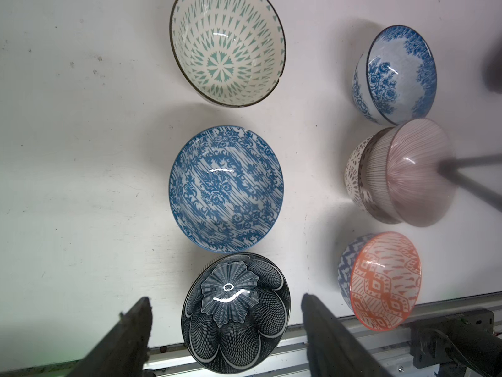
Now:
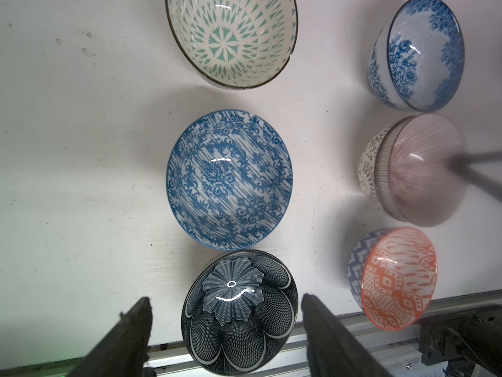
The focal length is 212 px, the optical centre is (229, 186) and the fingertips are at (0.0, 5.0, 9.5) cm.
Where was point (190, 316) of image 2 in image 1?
[190, 316]
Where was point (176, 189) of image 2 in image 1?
[177, 196]
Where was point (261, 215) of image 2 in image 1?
[255, 221]
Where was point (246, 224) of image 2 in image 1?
[242, 229]
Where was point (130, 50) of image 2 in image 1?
[137, 72]
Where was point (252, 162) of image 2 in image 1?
[247, 172]
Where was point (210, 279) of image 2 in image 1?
[208, 282]
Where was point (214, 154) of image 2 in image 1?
[212, 165]
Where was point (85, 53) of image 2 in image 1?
[96, 75]
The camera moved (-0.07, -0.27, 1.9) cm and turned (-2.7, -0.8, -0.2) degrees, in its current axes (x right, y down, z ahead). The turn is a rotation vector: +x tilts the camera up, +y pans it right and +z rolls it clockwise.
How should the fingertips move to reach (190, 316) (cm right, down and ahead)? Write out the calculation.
Same point in image 1: (190, 316)
Lens distortion: small
Without the rotation = (190, 316) rotated by (2.7, 0.8, 0.2) degrees = (194, 302)
Disparity in y = 302 − 316 = -14 px
Pixels from centre = 302 − 186 = 116 px
Depth = (focal length × move down − pixels from centre × move ahead) ÷ disparity = (212 × (-0.27) − 116 × 1.9) ÷ (-14) = (-57.24 − 220.4) ÷ (-14) = -277.64 ÷ (-14) = 19.8 cm
Right of the camera ≈ -3.7 cm
Down from the camera ≈ 11.4 cm
Offset = (right, down, depth) − fingertips = (-3.7, 11.4, 19.8) − (0.0, 5.0, 9.5) = (-3.7, 6.4, 10.3) cm
If I closed now, would that point be between the fingertips? no
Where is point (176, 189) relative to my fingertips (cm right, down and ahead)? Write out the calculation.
Same point in image 1: (177, 196)
Lens distortion: small
Without the rotation = (177, 196) rotated by (2.7, 0.8, 0.2) degrees = (180, 186)
Disparity in x = 180 − 176 = 4 px, too small to triangulate
Depth by eye ≈ 18.8 cm
Right of the camera = (x − centre x) × depth ÷ focal length = (176 − 229) × 18.8 ÷ 212 = -4.7 cm
Down from the camera = (y − centre y) × depth ÷ focal length = (189 − 186) × 18.8 ÷ 212 = 0.3 cm
Offset = (right, down, depth) − fingertips = (-4.7, 0.3, 18.8) − (0.0, 5.0, 9.5) = (-4.7, -4.7, 9.3) cm
If I closed now, would that point be between the fingertips? no
